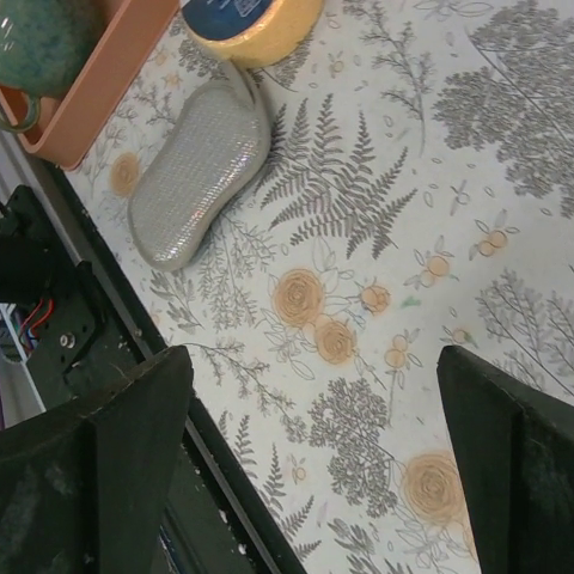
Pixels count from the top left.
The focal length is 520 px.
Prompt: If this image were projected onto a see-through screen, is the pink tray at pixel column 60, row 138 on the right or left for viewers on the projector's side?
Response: left

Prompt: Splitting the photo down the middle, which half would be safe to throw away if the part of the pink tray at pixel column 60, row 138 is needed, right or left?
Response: right

